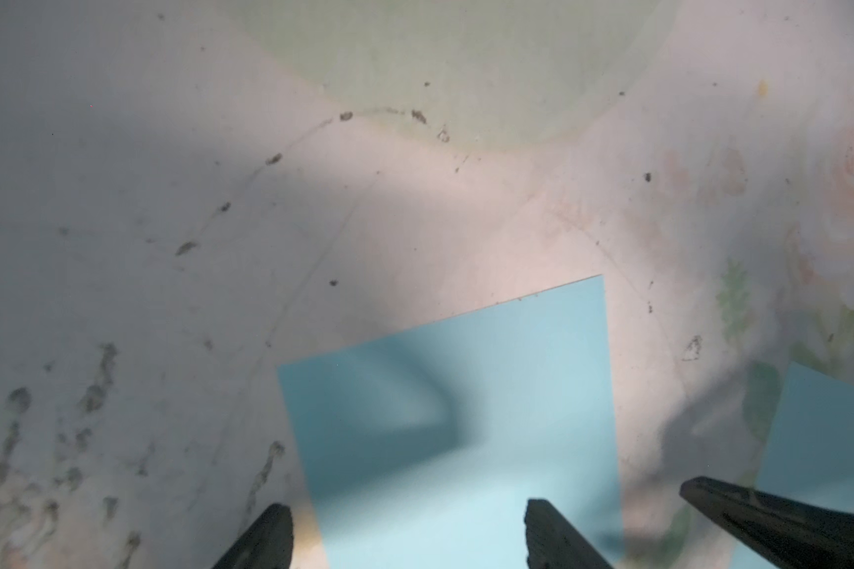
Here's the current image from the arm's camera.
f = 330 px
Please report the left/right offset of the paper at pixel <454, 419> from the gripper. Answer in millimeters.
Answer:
Right by 15 mm.
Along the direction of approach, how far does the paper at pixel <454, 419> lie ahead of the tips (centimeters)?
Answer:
About 2.3 cm.
